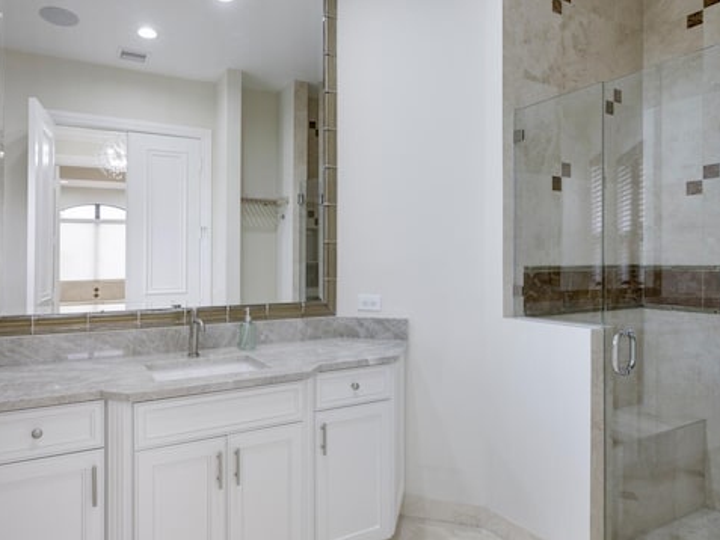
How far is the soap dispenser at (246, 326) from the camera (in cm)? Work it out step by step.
Endpoints: (248, 306), (246, 350)
Physical span ≈ 20.5 cm
Apparent span = √((248 - 246)² + (350 - 306)²) = 44 px
Focal length ≈ 490 px
Depth = focal length · physical span / apparent span = 490 · 20.5 / 44 = 228.3 cm
